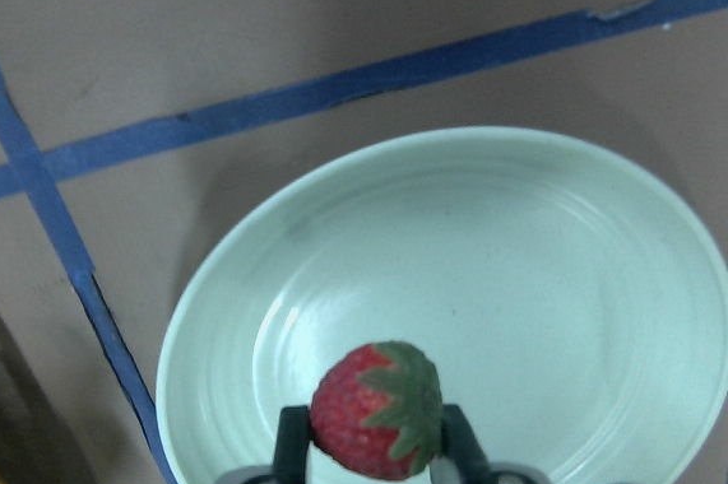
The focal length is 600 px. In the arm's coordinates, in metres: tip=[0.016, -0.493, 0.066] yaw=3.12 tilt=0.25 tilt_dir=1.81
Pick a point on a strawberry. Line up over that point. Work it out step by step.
Strawberry: at (375, 414)
Spot straight below the gripper: (354, 329)
Offset right in the image ≈ -0.003 m
Offset up in the image ≈ 0.024 m (as if seen from straight overhead; perspective puts the point's pixel below the landing spot)
Image right, in the arm's axes = (cos(yaw), sin(yaw)) = (cos(3.12), sin(3.12)) = (-1.000, 0.022)
Image up, in the arm's axes = (-sin(yaw), cos(yaw)) = (-0.022, -1.000)
Move = offset right * image right + offset up * image up = -0.003 * (-1.000, 0.022) + 0.024 * (-0.022, -1.000) = (0.002, -0.024) m
Goal = tip + move = (0.016, -0.493) + (0.002, -0.024) = (0.018, -0.517) m
Length of the move = sqrt(0.002^2 + (-0.024)^2) = 0.024 m
Lined up before moving (within 0.02 m)? 0.024 >= 0.02, so no
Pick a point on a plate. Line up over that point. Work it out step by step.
Plate: at (556, 280)
Spot straight below the gripper: (354, 329)
Offset right in the image ≈ 0.071 m
Offset up in the image ≈ 0.015 m
Image right, in the arm's axes = (cos(yaw), sin(yaw)) = (cos(3.12), sin(3.12)) = (-1.000, 0.022)
Image up, in the arm's axes = (-sin(yaw), cos(yaw)) = (-0.022, -1.000)
Move = offset right * image right + offset up * image up = 0.071 * (-1.000, 0.022) + 0.015 * (-0.022, -1.000) = (-0.071, -0.013) m
Goal = tip + move = (0.016, -0.493) + (-0.071, -0.013) = (-0.055, -0.506) m
Length of the move = sqrt((-0.071)^2 + (-0.013)^2) = 0.072 m
Lined up before moving (within 0.02 m)? 0.072 >= 0.02, so no
